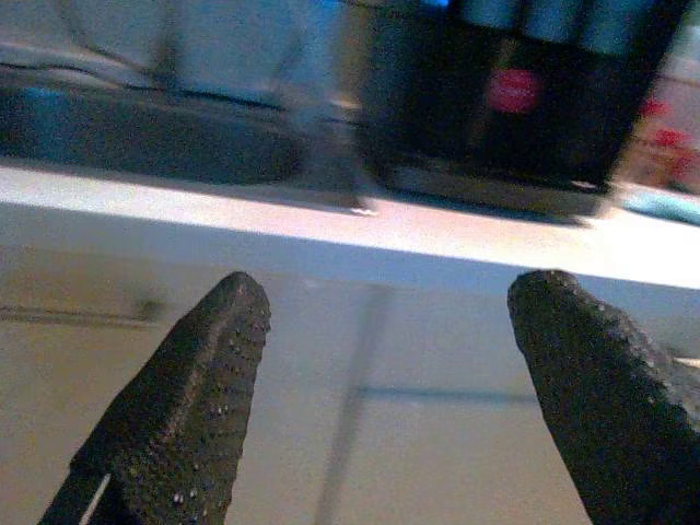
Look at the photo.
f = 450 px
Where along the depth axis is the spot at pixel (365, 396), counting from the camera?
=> approx. 409 mm
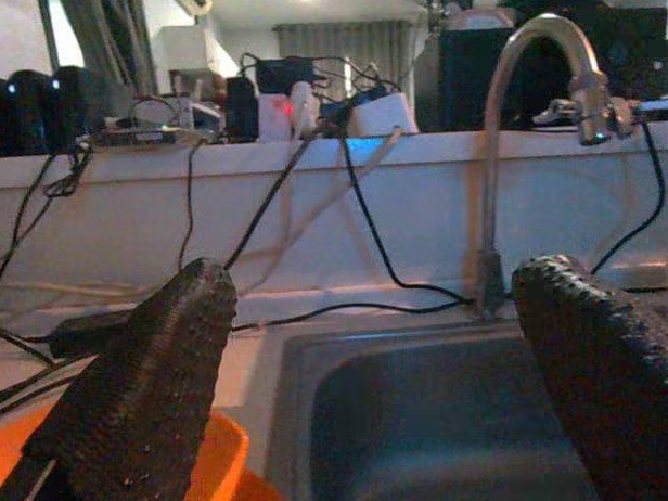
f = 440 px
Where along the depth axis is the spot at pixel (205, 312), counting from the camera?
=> approx. 83 mm
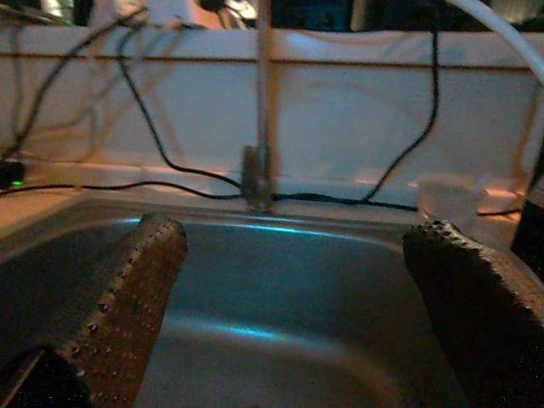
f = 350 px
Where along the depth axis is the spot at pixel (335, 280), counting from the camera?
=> approx. 418 mm
